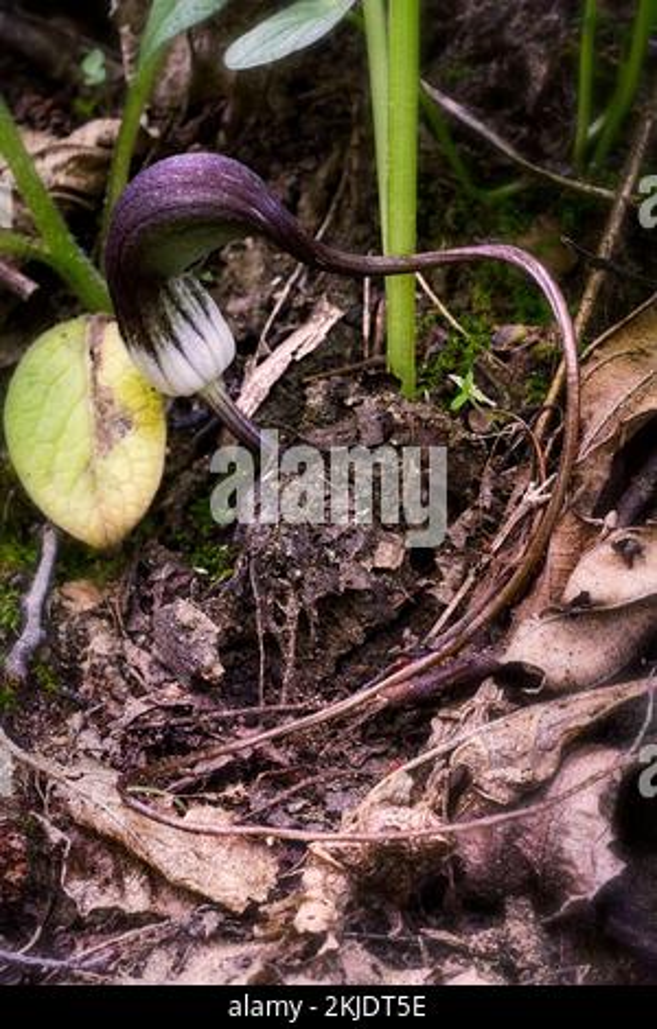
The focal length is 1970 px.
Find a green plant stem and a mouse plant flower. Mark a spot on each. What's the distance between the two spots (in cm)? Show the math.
Green plant stem: pixel (130, 134), depth ≈ 30.5 cm
Mouse plant flower: pixel (215, 220), depth ≈ 26.4 cm
Difference across the image ≈ 2.5 cm
Depth difference = 30.5 - 26.4 = 4.1 cm
Straight-line distance = √(difference across the image² + depth difference²) = √(2.5² + 4.1²) = 4.8 cm
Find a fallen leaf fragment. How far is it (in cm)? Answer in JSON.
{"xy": [176, 848], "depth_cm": 25.6}
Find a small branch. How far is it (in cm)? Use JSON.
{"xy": [511, 149], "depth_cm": 31.0}
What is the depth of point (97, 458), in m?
0.292
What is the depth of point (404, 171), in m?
0.276
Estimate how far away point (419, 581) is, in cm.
27.6
